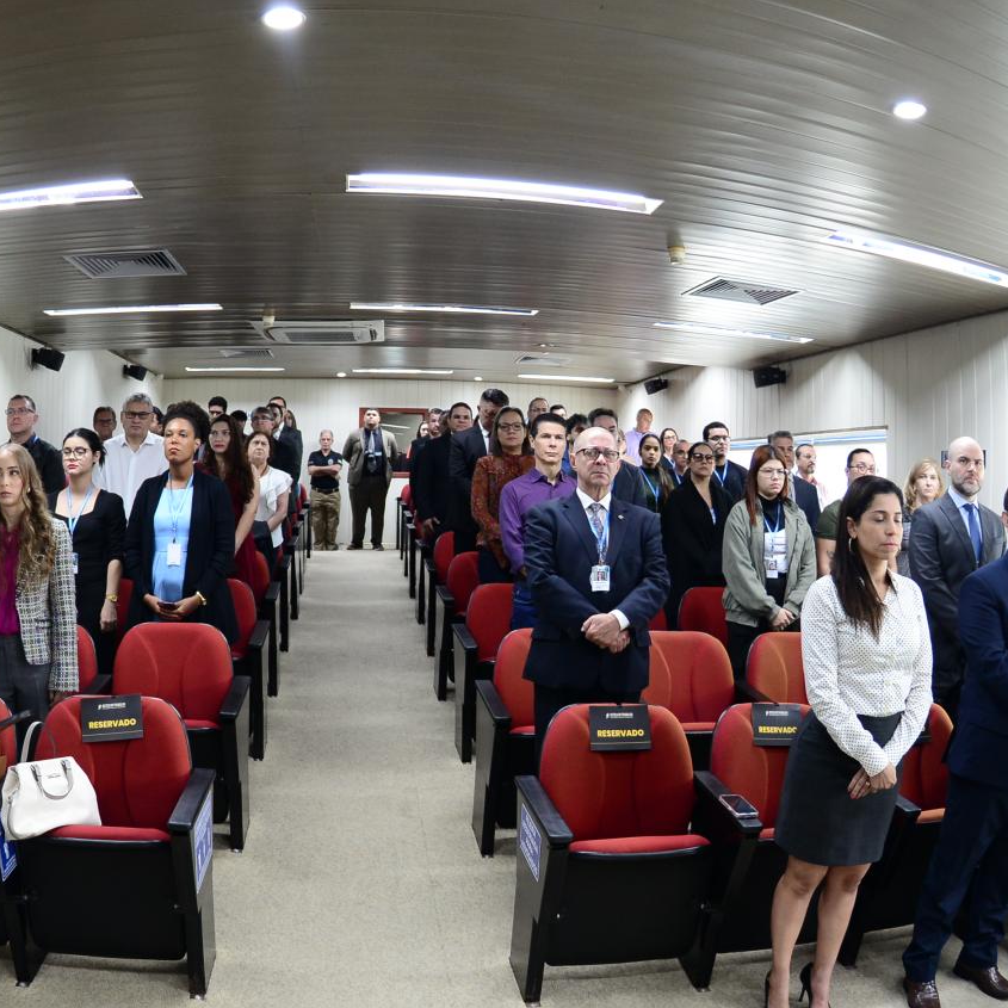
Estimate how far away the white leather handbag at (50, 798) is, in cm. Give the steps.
Endpoints: (1, 813), (96, 794)
Real size ~ 30.4 cm
Size in the image = sqrt((96 - 1)**2 + (813 - 794)**2) = 97 px
Focal length ~ 910 px
Depth = focal length * real size / size in the image = 910 * 30.4 / 97 = 285.2 cm
